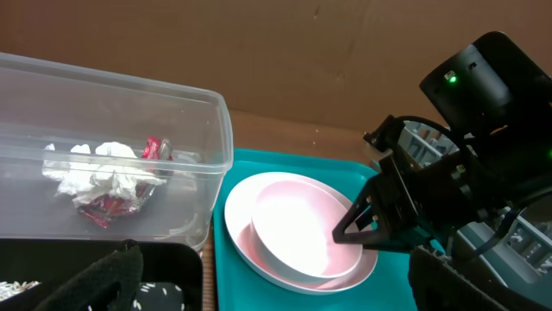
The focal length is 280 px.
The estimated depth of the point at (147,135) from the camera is 39.0 cm.
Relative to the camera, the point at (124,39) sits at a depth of 50.2 cm.
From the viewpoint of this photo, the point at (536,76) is 19.4 cm away.
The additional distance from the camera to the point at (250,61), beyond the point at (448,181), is 33.2 cm.
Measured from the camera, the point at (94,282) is 7.1 cm away.
